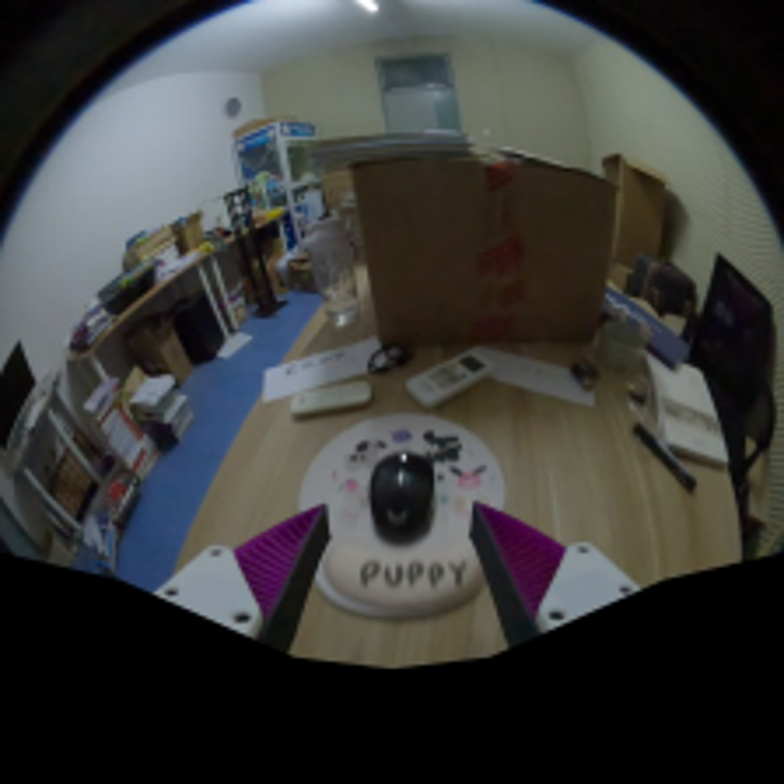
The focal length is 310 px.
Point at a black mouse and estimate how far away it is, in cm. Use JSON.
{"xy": [400, 484], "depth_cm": 28.7}
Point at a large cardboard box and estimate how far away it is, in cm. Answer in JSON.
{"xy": [456, 250], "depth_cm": 40.7}
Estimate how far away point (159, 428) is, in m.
1.365
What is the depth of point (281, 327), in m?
2.293
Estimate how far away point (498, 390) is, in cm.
43.2
